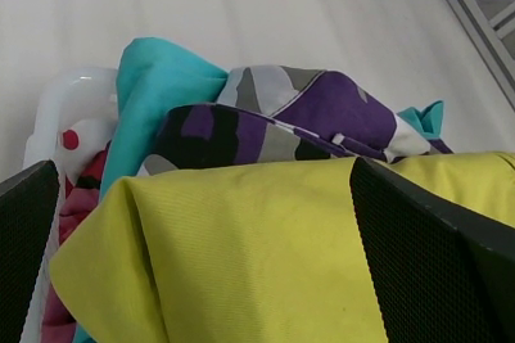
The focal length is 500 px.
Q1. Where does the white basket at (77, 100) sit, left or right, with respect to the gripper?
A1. left

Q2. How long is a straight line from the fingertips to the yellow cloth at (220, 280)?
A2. 7.1 cm

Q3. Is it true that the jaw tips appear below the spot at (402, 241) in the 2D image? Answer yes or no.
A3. no

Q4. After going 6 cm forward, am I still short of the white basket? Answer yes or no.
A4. yes

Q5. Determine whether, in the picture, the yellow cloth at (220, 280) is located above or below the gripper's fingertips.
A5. below

